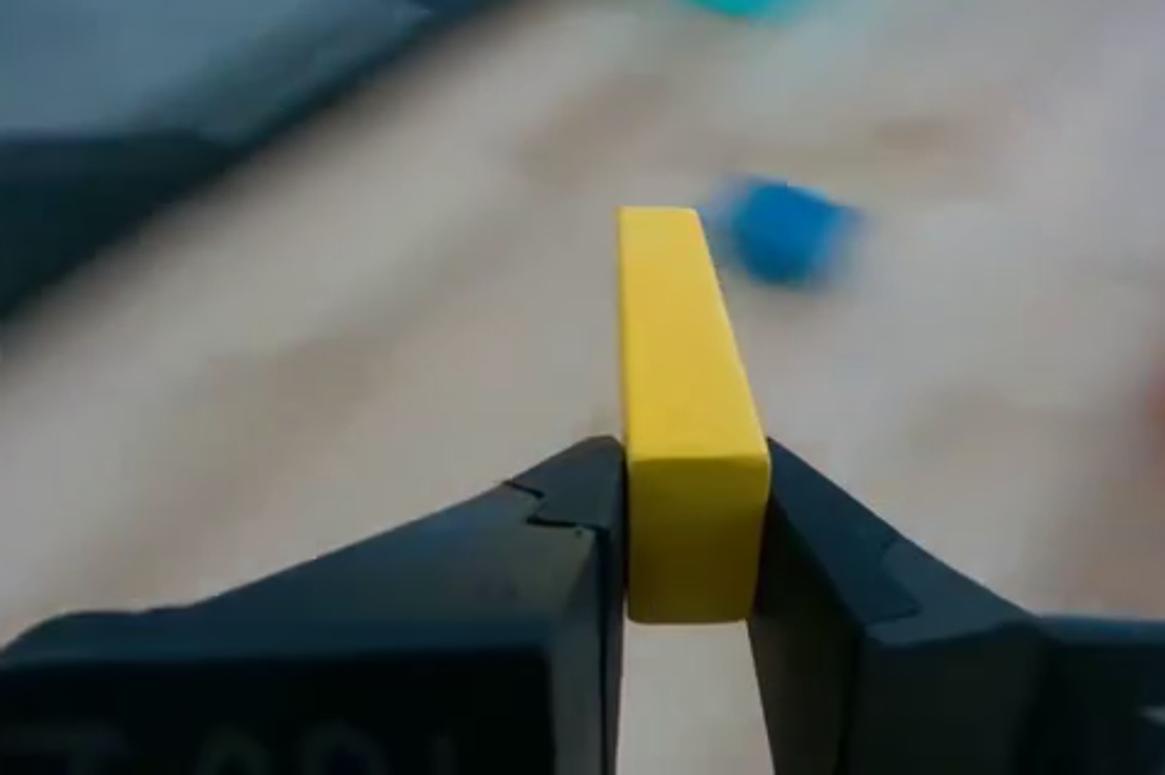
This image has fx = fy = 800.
Of the blue cube seen at (790,231) and the matte yellow cube seen at (697,457), which lies nearer to the camera?
The matte yellow cube
width of the blue cube seen at (790,231)?
0.040 metres
distance the blue cube seen at (790,231) and the matte yellow cube seen at (697,457)
0.211 metres
